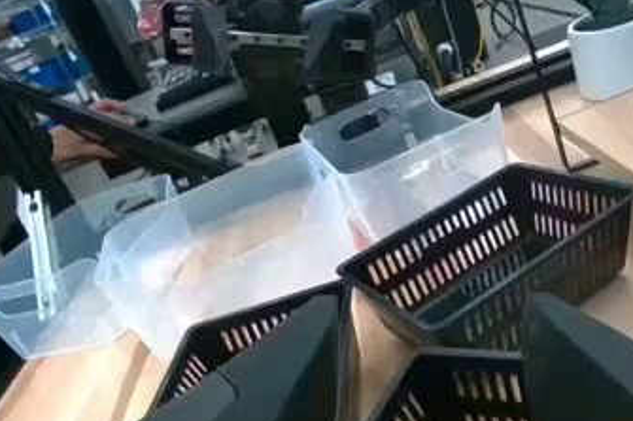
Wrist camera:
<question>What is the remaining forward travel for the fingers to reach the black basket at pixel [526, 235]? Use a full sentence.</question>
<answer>The gripper's remaining advance to be level with the black basket at pixel [526, 235] is 31.1 cm.</answer>
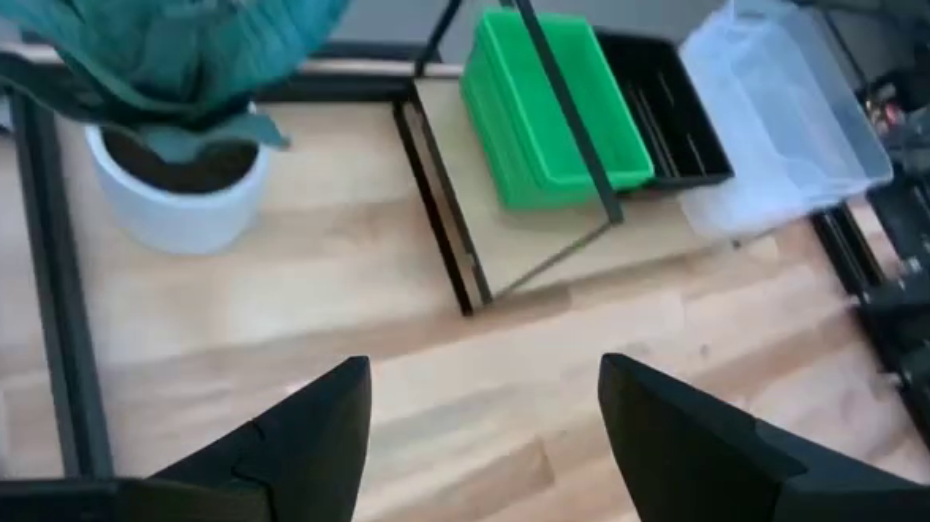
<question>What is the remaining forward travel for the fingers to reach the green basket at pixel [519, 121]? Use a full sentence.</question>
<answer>The gripper's remaining advance to be level with the green basket at pixel [519, 121] is 28.8 cm.</answer>
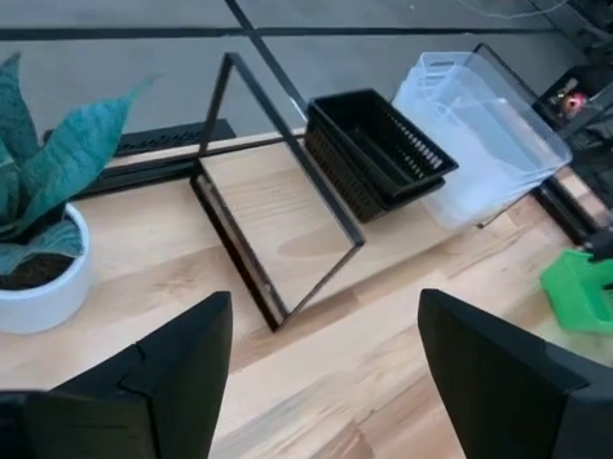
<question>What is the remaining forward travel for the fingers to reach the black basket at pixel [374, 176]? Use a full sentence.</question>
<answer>The gripper's remaining advance to be level with the black basket at pixel [374, 176] is 34.1 cm.</answer>
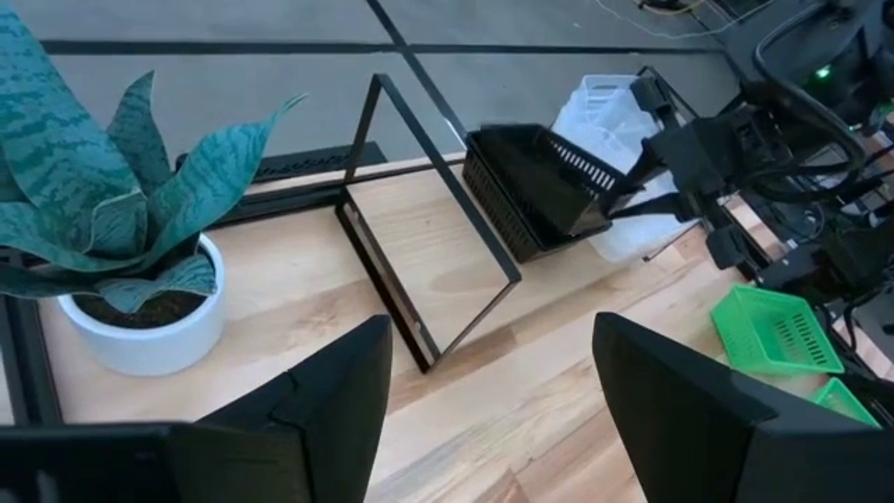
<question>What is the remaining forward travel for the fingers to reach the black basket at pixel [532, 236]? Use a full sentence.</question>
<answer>The gripper's remaining advance to be level with the black basket at pixel [532, 236] is 33.9 cm.</answer>
